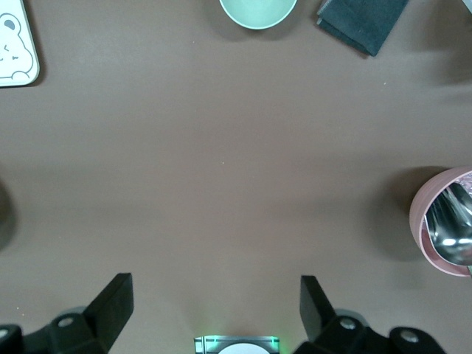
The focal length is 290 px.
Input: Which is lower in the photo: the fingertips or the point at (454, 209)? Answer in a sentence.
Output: In the photo, the fingertips appear lower than the point at (454, 209).
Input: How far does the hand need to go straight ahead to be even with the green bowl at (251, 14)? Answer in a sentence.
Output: Measured along the approach axis, the fingertips are short of the green bowl at (251, 14) by 32.3 cm.
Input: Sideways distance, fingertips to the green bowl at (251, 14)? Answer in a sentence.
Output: Relative to the jaws, the side-to-side position of the green bowl at (251, 14) is 3.6 cm to the right.
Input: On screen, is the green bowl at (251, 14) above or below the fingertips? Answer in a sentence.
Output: The green bowl at (251, 14) appears above the fingertips in the frame.
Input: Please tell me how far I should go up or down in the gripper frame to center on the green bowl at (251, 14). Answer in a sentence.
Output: In the gripper frame, the vertical correction needed to align with the green bowl at (251, 14) is 28.5 cm up.
